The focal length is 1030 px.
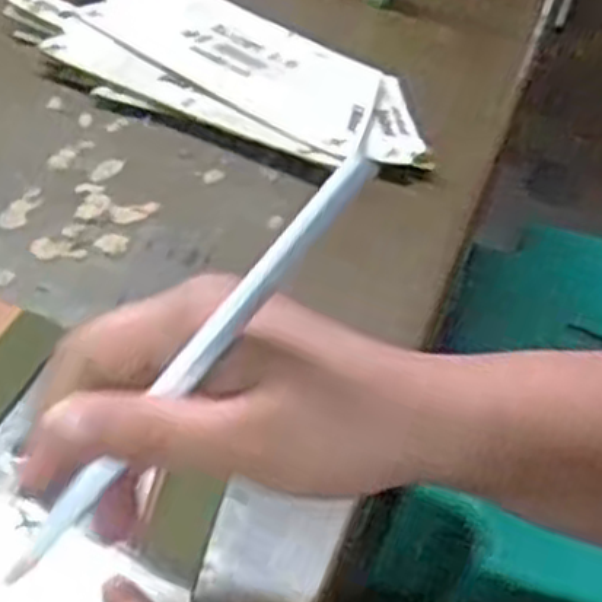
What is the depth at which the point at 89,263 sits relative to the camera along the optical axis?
0.492 meters

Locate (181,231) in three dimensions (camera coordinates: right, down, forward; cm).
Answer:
(-6.0, -3.5, 51.5)

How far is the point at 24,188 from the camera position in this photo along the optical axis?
52.6cm

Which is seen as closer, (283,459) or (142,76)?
(283,459)

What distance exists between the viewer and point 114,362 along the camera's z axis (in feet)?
0.926

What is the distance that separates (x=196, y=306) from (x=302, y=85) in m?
0.328

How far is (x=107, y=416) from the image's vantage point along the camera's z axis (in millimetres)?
272

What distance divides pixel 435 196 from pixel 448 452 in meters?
0.282

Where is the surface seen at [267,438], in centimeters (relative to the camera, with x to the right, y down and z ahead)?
(-0.9, 3.7, 27.9)

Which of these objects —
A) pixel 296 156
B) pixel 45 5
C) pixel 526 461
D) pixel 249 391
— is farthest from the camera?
pixel 45 5

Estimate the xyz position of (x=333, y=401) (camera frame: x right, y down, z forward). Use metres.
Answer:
(0.008, 0.027, 0.282)

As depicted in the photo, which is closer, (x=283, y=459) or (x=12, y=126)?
(x=283, y=459)

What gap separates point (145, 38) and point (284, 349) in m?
0.384

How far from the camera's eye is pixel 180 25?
0.622 metres

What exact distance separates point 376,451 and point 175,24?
405 millimetres

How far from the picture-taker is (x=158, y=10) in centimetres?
63.1

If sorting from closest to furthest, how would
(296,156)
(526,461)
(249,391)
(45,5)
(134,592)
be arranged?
(249,391)
(526,461)
(134,592)
(296,156)
(45,5)

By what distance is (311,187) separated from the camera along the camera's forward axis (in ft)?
1.773

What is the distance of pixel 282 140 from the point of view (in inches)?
21.74

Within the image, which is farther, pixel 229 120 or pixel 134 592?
pixel 229 120

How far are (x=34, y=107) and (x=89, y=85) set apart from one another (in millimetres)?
34

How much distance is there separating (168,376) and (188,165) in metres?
0.289

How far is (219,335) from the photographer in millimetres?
274
